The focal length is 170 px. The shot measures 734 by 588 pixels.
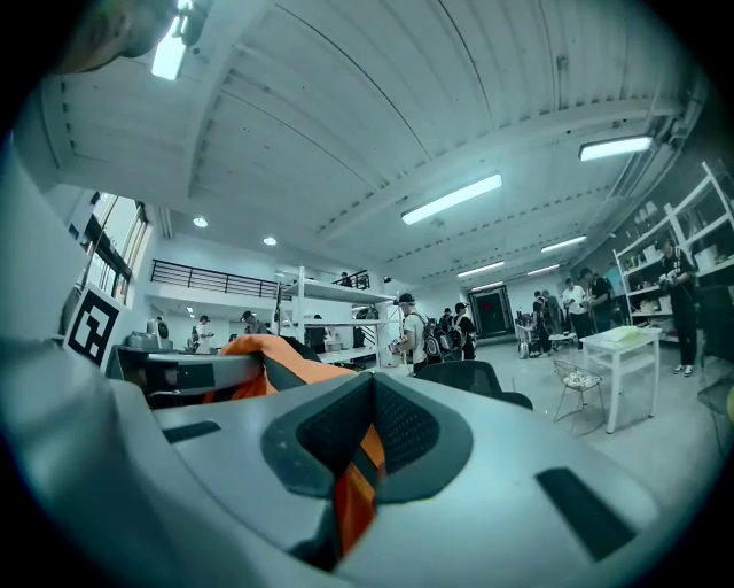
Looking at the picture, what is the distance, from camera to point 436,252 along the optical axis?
11.630 ft

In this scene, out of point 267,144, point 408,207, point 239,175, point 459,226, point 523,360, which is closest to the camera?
point 267,144

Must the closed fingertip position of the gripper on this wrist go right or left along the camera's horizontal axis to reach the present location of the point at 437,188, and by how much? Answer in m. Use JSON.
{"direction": "right", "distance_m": 0.899}

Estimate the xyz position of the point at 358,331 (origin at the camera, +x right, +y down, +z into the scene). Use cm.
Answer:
(-32.8, 128.1, 506.6)

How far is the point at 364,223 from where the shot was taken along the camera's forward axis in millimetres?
2686

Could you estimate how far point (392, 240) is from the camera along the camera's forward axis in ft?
10.79

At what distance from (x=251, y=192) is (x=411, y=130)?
75.94 inches

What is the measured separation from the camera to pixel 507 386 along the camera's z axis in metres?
2.39

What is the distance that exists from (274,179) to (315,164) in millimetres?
535

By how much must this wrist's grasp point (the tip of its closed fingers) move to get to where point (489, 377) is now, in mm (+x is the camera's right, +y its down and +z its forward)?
(421, 254, 383)

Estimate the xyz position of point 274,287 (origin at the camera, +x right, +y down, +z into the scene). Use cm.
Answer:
(-459.8, -3.9, 777.9)

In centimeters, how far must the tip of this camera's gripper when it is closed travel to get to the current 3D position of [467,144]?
217.1

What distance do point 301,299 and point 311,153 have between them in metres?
1.49

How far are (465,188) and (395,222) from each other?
1.32 metres

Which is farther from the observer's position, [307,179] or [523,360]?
[523,360]

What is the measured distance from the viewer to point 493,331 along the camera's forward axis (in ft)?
15.91

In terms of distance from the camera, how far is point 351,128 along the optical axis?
3.980 ft

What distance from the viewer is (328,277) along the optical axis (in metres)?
7.17

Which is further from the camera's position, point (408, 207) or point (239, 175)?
point (408, 207)

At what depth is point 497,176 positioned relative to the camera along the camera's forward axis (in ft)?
4.27

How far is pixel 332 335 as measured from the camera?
5633 millimetres

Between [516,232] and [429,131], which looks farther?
[516,232]

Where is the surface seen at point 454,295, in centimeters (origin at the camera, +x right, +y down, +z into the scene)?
(246.8, 20.9, 469.8)

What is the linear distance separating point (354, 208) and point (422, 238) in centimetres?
160.8

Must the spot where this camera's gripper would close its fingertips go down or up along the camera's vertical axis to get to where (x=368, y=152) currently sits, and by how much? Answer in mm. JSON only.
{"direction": "up", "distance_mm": 1426}

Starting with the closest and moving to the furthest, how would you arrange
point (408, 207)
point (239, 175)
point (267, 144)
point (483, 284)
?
point (267, 144) → point (239, 175) → point (408, 207) → point (483, 284)

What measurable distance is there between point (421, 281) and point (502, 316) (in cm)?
298.3
